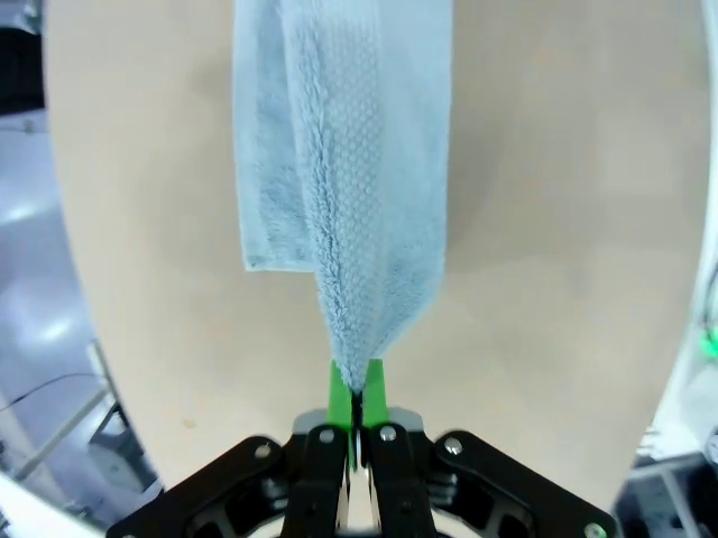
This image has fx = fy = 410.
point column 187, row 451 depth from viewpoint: 437 mm
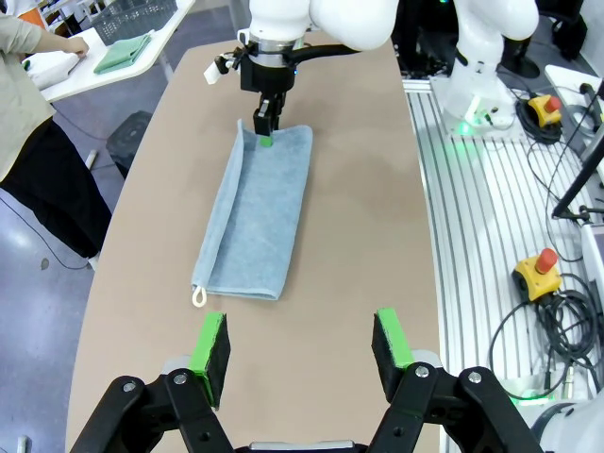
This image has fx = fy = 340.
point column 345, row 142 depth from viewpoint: 631 mm
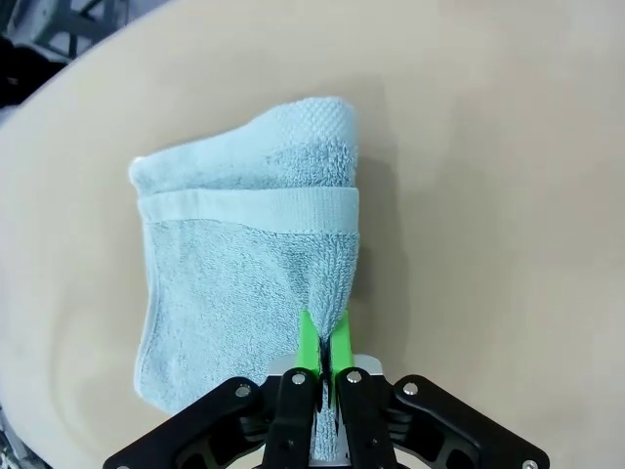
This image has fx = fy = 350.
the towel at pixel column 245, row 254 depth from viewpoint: 180 mm
